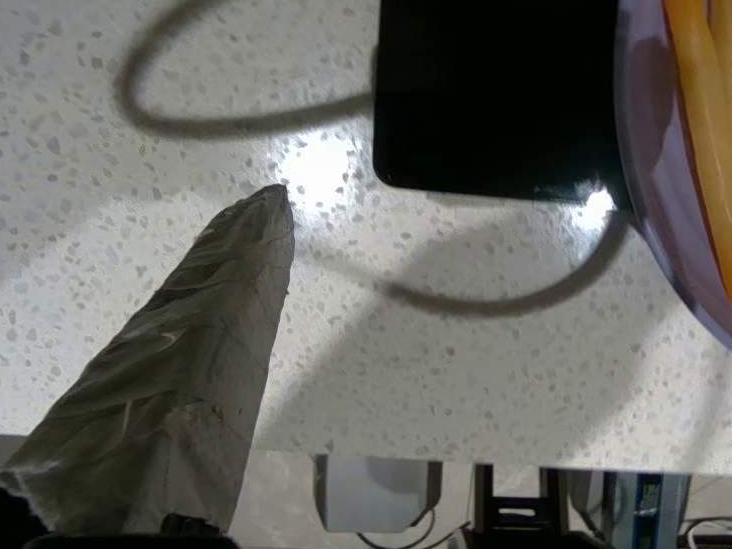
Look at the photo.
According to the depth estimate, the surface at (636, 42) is 13.9 cm from the camera.
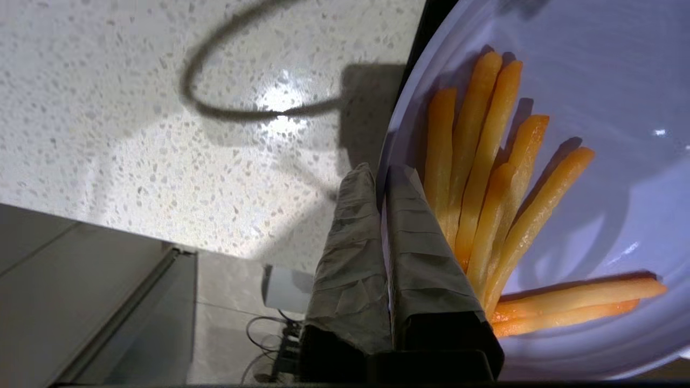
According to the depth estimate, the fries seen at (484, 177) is 15.4 cm from the camera.
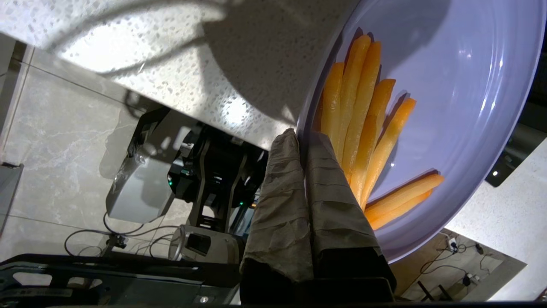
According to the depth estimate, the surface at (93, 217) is 117.9 cm from the camera.
